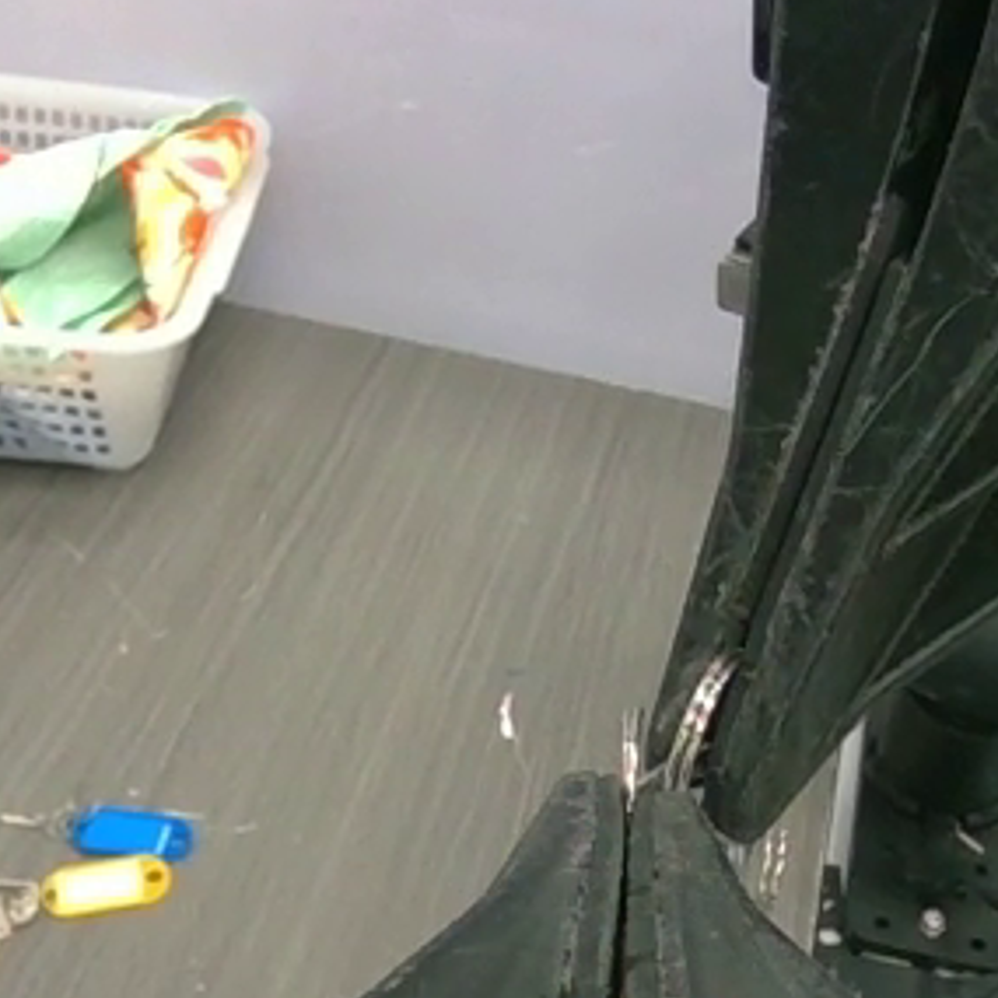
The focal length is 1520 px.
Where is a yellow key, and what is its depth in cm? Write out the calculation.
Pixel: (99, 887)
Opposite edges: (40, 887), (169, 887)
Size in pixels = 169 - 40 = 129 px
Real size ≈ 5.0 cm
Depth = focal length × real size / size in pixels = 1520 × 5.0 / 129 = 58.9 cm
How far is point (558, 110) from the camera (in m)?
0.839
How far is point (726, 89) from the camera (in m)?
0.814
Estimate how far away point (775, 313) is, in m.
0.169
